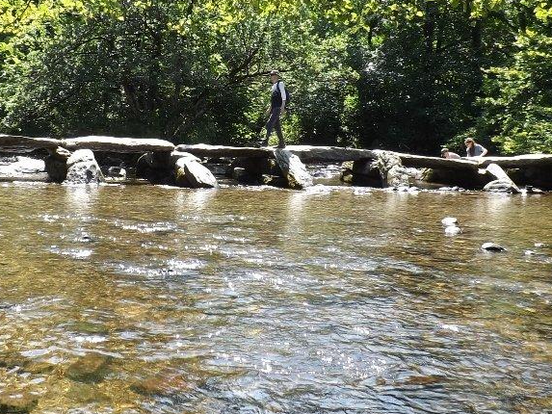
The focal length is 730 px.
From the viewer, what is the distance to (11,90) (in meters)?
23.1

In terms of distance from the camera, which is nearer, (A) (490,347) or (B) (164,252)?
(A) (490,347)

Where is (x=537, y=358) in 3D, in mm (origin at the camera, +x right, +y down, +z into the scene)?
(1525, 878, 4715)

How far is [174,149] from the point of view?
17.4 metres

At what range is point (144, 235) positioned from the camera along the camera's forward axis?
8643 mm

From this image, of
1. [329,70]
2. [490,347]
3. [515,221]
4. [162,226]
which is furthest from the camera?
[329,70]

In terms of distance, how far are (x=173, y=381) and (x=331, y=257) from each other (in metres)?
3.98

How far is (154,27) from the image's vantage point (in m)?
22.0

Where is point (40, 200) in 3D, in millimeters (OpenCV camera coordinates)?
(-3970, -88, 12008)

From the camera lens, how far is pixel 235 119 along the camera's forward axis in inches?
959

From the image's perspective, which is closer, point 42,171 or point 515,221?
point 515,221

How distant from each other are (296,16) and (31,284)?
18030mm

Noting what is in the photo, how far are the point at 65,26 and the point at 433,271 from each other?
58.0ft

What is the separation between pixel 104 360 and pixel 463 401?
191 centimetres

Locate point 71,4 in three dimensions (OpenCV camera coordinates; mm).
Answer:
(-5135, -5098, 17507)

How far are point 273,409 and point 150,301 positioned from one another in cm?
199

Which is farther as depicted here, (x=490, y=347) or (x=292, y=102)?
(x=292, y=102)

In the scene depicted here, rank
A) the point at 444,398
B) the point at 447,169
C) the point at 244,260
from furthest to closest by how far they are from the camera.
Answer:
the point at 447,169 > the point at 244,260 > the point at 444,398

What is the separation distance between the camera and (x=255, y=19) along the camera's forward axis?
22298 millimetres

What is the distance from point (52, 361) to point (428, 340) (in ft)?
7.77

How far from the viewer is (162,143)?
17.2m

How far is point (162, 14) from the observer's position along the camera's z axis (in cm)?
2195

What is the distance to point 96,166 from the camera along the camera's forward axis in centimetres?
1608
